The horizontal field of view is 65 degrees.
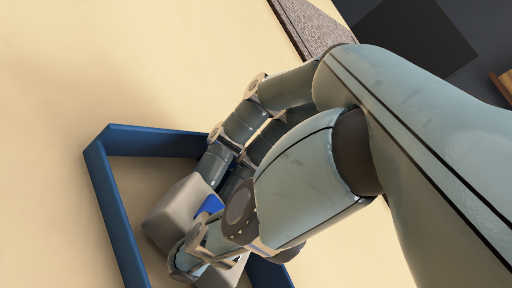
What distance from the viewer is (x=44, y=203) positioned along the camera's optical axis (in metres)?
0.164

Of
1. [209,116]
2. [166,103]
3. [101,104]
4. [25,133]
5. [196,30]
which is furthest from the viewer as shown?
[196,30]

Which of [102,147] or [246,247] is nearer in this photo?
[246,247]

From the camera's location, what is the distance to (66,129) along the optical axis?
0.193 m

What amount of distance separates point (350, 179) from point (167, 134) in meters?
0.124

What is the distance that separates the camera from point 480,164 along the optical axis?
0.220ft

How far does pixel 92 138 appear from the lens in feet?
0.662

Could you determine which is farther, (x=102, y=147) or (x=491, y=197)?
(x=102, y=147)

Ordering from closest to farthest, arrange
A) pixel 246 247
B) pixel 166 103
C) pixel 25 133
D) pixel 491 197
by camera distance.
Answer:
pixel 491 197 < pixel 246 247 < pixel 25 133 < pixel 166 103

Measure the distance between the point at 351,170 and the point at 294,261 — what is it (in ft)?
0.585

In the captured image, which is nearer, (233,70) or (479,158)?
(479,158)

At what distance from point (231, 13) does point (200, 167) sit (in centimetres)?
28.5

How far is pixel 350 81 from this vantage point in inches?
4.74

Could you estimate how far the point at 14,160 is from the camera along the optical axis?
0.165 meters

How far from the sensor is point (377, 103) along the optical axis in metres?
0.102

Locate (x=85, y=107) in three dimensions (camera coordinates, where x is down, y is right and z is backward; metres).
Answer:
(-0.019, -0.088, -0.210)

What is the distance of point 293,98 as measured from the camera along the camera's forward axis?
0.178 meters

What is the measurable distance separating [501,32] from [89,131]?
10.772 feet

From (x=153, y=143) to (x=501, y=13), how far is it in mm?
3303

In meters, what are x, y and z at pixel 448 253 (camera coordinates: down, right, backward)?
(0.017, 0.031, -0.064)

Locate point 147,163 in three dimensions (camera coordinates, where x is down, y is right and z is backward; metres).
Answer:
(0.011, -0.059, -0.220)

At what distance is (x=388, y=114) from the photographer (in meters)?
0.096

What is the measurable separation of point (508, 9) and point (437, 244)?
3.385 metres
